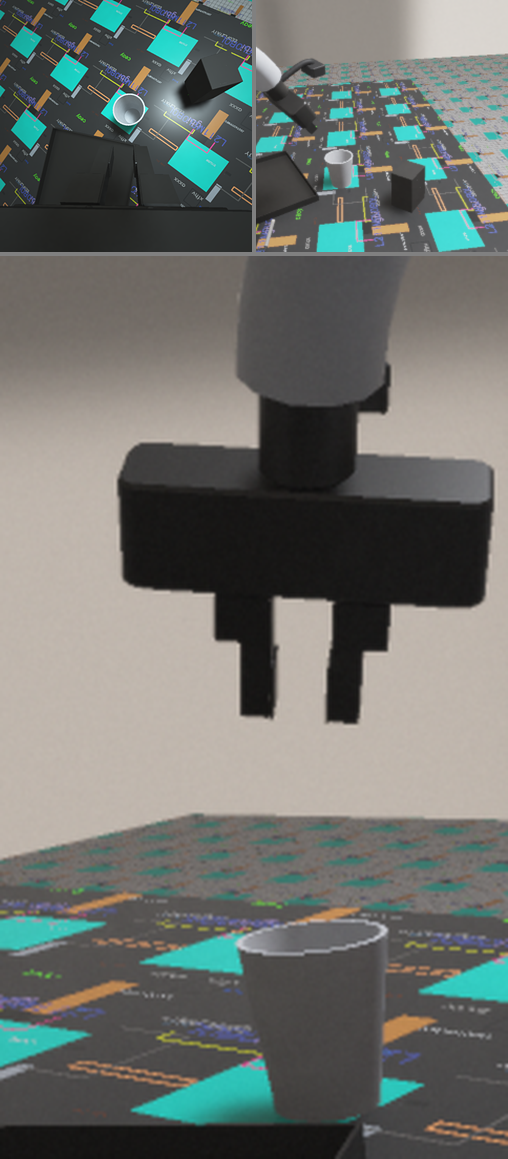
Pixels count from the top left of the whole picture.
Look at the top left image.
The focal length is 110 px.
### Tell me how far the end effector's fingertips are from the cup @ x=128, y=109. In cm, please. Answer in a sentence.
The distance separating the cup @ x=128, y=109 from the fingertips is 23.2 cm.

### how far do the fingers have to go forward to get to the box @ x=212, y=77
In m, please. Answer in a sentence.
Along where the gripper points, the separation between its tips and the box @ x=212, y=77 is 0.144 m.

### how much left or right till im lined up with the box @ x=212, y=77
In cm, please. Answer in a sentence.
For the fingers to line up with the box @ x=212, y=77, the hand should shift 18.0 cm right.

